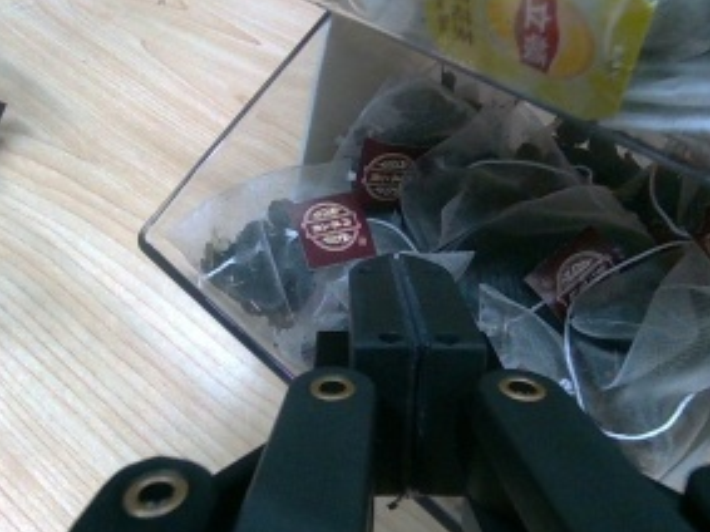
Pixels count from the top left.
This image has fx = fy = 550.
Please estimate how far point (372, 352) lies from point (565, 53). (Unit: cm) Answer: 4.9cm
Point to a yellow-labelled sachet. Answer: (548, 26)
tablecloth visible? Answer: nope
